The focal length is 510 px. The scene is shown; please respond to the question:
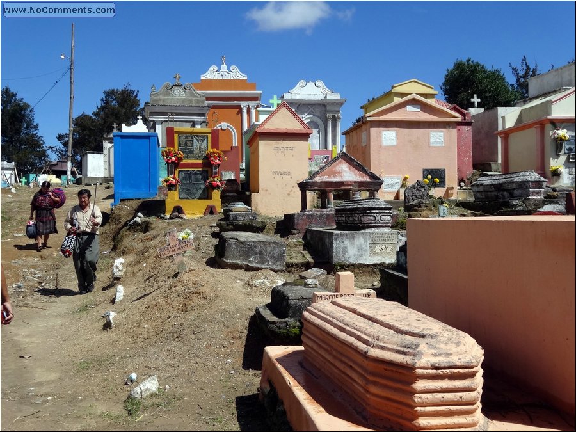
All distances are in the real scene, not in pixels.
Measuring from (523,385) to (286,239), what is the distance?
7044 mm

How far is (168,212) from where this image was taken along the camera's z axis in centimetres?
1259

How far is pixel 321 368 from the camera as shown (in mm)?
3184

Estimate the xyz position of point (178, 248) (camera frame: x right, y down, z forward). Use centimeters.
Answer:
(-151, 45, 704)

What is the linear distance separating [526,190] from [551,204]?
593mm

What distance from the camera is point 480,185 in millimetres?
12648

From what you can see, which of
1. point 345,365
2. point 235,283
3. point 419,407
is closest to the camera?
point 419,407

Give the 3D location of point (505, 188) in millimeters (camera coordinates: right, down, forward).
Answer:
(5073, -643, 11992)

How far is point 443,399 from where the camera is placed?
93.6 inches

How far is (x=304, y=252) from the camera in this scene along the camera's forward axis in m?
8.93

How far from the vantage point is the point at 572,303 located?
2.50 meters

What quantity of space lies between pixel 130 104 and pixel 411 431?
49.9 metres

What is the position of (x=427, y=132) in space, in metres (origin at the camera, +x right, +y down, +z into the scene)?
(4.65, -2.77, 17.09)

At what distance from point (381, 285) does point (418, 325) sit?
158 inches

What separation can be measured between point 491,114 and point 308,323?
21.2 metres

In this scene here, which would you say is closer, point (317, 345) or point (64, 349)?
point (317, 345)

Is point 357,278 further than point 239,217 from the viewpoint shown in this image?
No

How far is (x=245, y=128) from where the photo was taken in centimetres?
2542

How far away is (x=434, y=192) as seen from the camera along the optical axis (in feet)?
54.9

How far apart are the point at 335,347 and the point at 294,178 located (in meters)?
10.6

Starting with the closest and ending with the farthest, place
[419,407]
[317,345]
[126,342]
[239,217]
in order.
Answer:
[419,407], [317,345], [126,342], [239,217]

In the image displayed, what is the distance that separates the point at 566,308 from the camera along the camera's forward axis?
255 centimetres
